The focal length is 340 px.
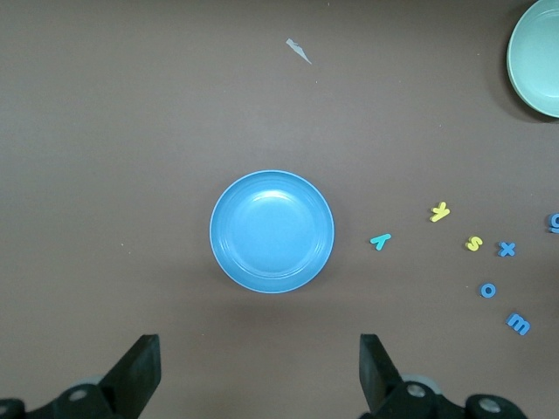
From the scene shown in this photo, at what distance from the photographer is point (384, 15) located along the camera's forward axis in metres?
0.542

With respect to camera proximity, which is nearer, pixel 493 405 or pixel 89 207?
pixel 493 405

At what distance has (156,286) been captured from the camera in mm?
564

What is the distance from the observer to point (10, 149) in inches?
21.45

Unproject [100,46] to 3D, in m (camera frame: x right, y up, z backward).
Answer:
(-0.292, 0.267, -0.537)

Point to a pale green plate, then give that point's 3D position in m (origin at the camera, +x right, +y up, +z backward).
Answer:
[536,52], at (0.411, 0.259, -0.542)

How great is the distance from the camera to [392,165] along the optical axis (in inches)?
21.99

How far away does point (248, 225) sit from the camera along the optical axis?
0.554 meters

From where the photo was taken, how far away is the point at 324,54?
1.786ft

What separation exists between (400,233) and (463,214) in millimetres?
111

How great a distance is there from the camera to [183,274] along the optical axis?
1.851 ft

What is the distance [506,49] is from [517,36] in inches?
0.84

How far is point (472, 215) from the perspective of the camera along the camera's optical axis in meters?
0.567

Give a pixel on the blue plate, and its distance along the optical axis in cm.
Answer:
[272, 232], 55.6 cm

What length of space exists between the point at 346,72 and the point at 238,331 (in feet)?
1.526

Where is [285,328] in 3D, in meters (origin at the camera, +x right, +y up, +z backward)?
(0.005, -0.196, -0.573)

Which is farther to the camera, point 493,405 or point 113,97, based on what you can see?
point 113,97

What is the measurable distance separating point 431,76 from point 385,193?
0.205 metres

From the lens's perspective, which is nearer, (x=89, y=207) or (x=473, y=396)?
(x=473, y=396)
